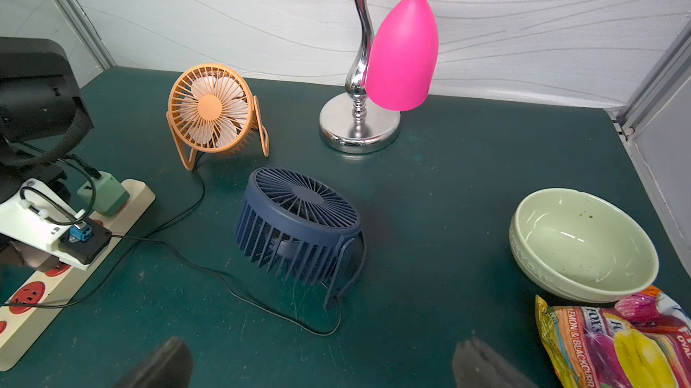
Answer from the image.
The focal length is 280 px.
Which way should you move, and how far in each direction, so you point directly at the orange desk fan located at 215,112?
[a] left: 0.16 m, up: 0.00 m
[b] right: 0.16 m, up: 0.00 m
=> a
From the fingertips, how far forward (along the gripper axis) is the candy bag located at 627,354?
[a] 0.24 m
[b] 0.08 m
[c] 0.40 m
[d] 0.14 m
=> b
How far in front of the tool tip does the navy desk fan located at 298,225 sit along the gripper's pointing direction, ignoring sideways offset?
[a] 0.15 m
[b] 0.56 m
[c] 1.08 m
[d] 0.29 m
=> a
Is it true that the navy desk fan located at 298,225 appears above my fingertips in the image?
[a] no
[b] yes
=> b
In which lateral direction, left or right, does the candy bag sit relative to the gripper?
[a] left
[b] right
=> b
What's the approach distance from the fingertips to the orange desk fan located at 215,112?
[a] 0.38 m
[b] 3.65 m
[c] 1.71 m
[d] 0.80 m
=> a
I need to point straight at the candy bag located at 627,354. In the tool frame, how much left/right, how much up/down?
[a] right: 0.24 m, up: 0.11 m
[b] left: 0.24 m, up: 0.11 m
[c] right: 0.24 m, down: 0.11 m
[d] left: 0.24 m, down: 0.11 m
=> c
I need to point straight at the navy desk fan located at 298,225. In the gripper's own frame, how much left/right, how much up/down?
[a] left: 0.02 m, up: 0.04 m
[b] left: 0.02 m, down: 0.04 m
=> b
